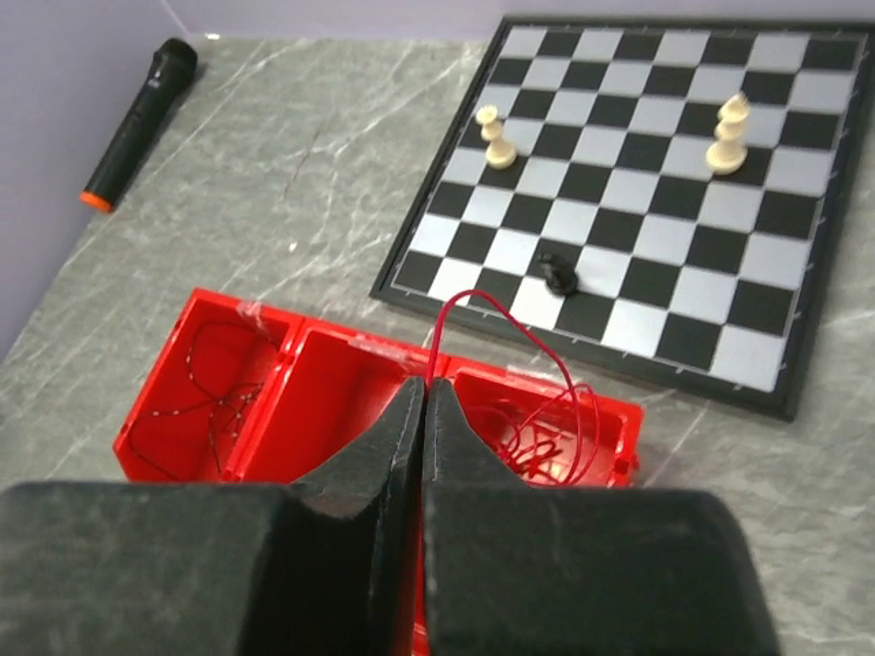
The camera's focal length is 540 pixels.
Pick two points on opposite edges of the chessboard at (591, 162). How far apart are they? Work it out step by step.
Physical span: about 31.4 cm
Edge pixels: (449, 127), (839, 225)
Span in the image = sqrt((839 - 449)^2 + (225 - 127)^2) = 402 px
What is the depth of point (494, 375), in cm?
32.5
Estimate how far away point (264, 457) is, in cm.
37.1
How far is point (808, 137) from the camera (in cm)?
37.9
